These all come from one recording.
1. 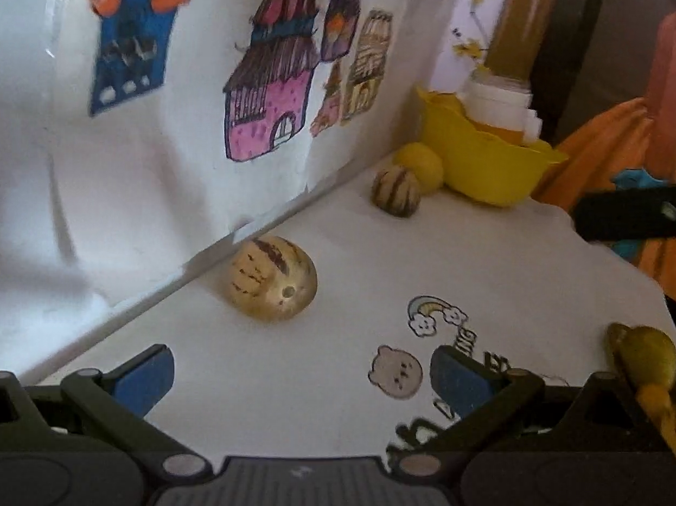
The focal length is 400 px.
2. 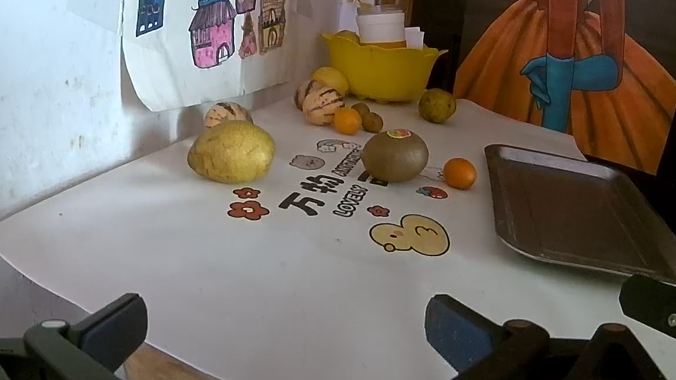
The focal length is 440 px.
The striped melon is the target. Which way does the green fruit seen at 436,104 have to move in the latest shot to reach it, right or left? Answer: left
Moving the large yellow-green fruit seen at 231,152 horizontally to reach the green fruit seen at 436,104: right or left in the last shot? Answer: right
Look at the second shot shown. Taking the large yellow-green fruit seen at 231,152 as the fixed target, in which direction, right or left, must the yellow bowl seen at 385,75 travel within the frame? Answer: left
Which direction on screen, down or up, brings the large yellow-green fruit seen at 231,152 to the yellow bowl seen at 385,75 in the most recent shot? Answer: up
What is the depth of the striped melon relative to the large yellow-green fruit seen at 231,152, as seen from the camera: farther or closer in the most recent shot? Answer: farther
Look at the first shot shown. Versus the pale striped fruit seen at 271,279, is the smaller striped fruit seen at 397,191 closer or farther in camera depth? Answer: farther
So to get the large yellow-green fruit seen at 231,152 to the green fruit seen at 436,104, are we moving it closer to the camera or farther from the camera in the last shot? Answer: farther
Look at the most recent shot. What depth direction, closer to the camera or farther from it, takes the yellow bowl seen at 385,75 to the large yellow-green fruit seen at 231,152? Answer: closer
